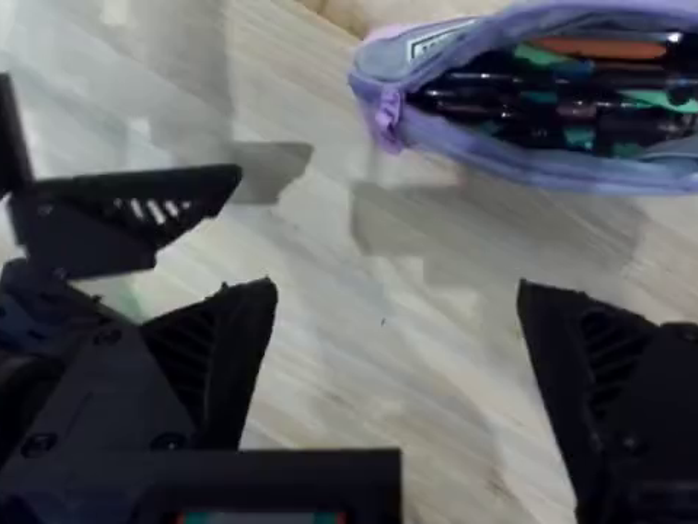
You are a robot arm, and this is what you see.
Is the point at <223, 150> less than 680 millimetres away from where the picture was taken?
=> Yes
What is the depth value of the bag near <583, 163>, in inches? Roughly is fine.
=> 10 inches
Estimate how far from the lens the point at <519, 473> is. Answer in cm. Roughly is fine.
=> 42 centimetres
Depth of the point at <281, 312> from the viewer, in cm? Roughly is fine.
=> 43 centimetres
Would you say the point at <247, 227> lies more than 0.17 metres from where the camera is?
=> Yes
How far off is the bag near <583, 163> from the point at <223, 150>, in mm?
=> 253 millimetres
